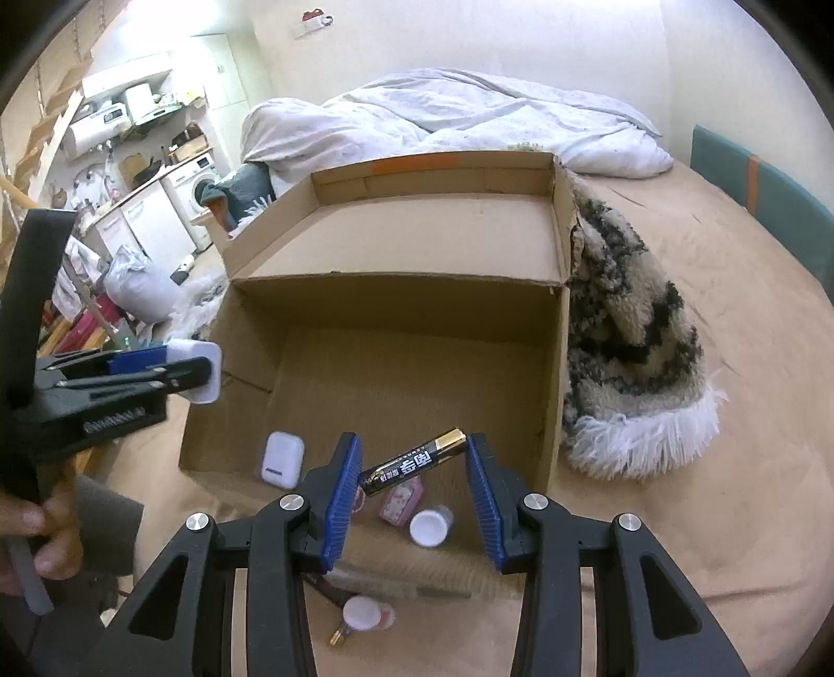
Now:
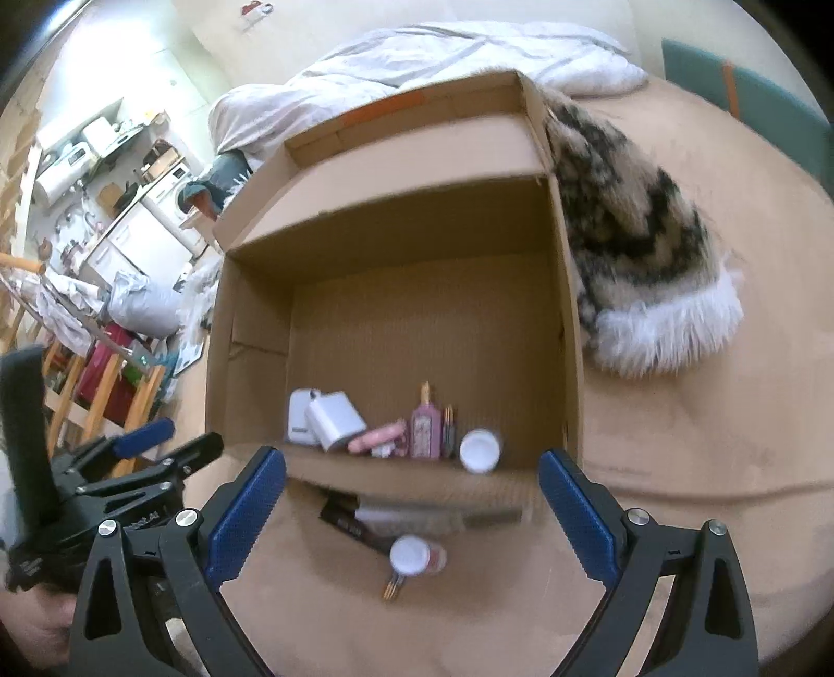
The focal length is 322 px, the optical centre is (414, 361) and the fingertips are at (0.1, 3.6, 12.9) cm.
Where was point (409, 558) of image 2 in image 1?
[361, 616]
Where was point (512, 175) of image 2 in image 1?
[527, 277]
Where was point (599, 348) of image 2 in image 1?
[573, 448]
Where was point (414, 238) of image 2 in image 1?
[418, 311]
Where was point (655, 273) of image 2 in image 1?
[643, 382]
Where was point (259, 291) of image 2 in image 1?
[255, 324]
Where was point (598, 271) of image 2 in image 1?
[588, 373]
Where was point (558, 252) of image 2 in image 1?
[555, 362]
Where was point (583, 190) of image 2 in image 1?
[591, 292]
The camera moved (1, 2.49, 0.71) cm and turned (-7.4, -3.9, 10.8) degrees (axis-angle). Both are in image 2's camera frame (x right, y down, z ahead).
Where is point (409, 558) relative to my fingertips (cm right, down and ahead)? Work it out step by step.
Match in image 1: (361, 616)
Lens distortion: large, but it has little effect on this depth
Corrected for the turn = (361, 616) rotated by (7.4, 3.9, -10.8) degrees = (427, 556)
Shift in x = 427 - 409 = 18 px
Pixels from centre = 427 - 414 = 13 px
Depth = (focal length * move right - pixels from centre * move ahead) / shift = (322 * 1 - 13 * 0.71) / 18 = (322 - 9.23) / 18 = 312.77 / 18 = 17.4 cm
Right of the camera ~ -0.3 cm
Down from the camera ~ 12.3 cm
Offset = (right, down, depth) - fingertips = (-0.3, 12.3, 17.4) - (0.1, 3.6, 12.9) = (-0.4, 8.7, 4.5) cm
Between the fingers? no
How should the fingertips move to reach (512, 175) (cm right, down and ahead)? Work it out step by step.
Match in image 1: (527, 277)
Lens distortion: too large to triangulate
Estimated depth ~ 15.9 cm
Right of the camera ~ 5.7 cm
Down from the camera ~ -10.9 cm
Offset = (right, down, depth) - fingertips = (5.7, -10.9, 15.9) - (0.1, 3.6, 12.9) = (5.6, -14.5, 3.0) cm
Between the fingers? no
